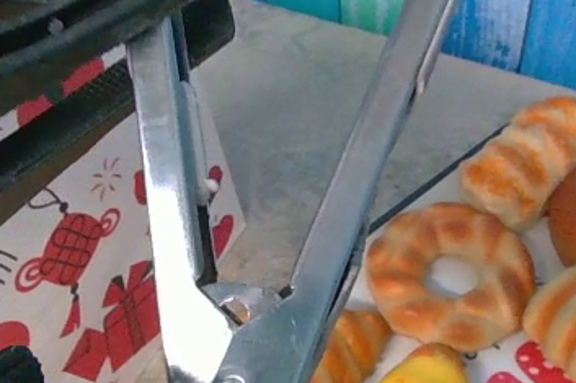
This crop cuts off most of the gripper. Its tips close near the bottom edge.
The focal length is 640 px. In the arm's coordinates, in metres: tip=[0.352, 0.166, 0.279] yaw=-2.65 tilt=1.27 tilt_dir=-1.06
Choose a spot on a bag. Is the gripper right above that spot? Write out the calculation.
Bag: at (67, 259)
Going straight down, the gripper lands: below the picture
Offset right in the picture ≈ -0.145 m
Offset up in the picture ≈ 0.138 m
Picture right, in the arm's axes = (cos(yaw), sin(yaw)) = (cos(-2.65), sin(-2.65)) = (-0.882, -0.472)
Picture up, in the arm's axes = (-sin(yaw), cos(yaw)) = (0.472, -0.882)
Move = offset right × picture right + offset up × picture up = -0.145 × (-0.882, -0.472) + 0.138 × (0.472, -0.882) = (0.193, -0.053) m
Target = tip + move = (0.352, 0.166) + (0.193, -0.053) = (0.545, 0.113) m
Length of the move = √(0.193² + (-0.053)²) = 0.200 m
Lined up (within 0.02 m)? 0.200 ≥ 0.02, so no
